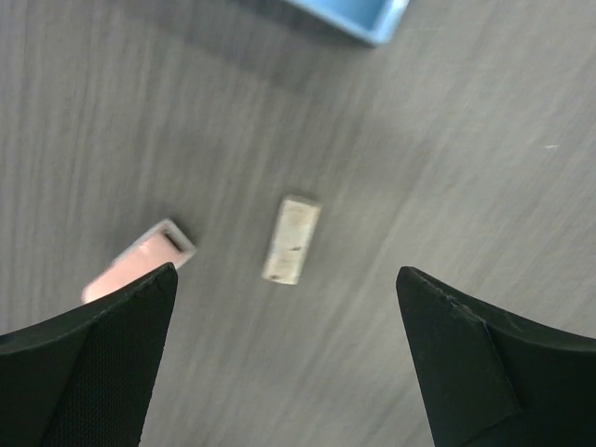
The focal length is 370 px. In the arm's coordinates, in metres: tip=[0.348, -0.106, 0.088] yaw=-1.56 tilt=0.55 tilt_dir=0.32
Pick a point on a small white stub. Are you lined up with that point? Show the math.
Small white stub: pixel (299, 213)
Going straight down, the gripper lands at: (312, 218)
Offset right in the picture ≈ -0.007 m
Offset up in the picture ≈ 0.003 m
Picture right, in the arm's axes = (cos(yaw), sin(yaw)) = (cos(-1.56), sin(-1.56)) = (0.011, -1.000)
Picture up, in the arm's axes = (-sin(yaw), cos(yaw)) = (1.000, 0.011)
Move = offset right × picture right + offset up × picture up = -0.007 × (0.011, -1.000) + 0.003 × (1.000, 0.011) = (0.003, 0.007) m
Goal = tip + move = (0.348, -0.106) + (0.003, 0.007) = (0.351, -0.099) m
Length of the move = √(0.003² + 0.007²) = 0.008 m
Lined up (within 0.02 m)? 0.008 < 0.02, so yes
